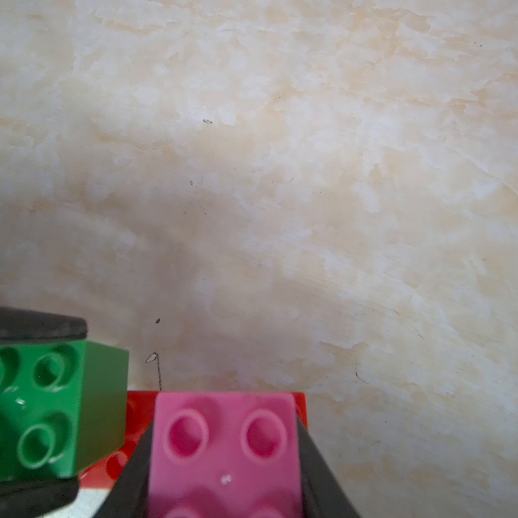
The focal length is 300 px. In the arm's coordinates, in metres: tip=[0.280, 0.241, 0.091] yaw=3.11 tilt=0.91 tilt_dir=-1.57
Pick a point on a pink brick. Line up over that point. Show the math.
Pink brick: pixel (225, 452)
Where the gripper would land: (227, 426)
Gap right in the image ~ 0.000 m
Gap up in the image ~ -0.003 m
Image right, in the arm's axes = (cos(yaw), sin(yaw)) = (cos(3.11), sin(3.11)) = (-1.000, 0.032)
Image up, in the arm's axes = (-sin(yaw), cos(yaw)) = (-0.032, -1.000)
Move = gap right * image right + gap up * image up = 0.000 * (-1.000, 0.032) + (-0.003) * (-0.032, -1.000) = (0.000, 0.003) m
New position = tip + move = (0.280, 0.241) + (0.000, 0.003) = (0.280, 0.244) m
Distance to move = sqrt(0.000**2 + 0.003**2) = 0.003 m
Lined up already (within 0.02 m)? 0.003 < 0.02, so yes
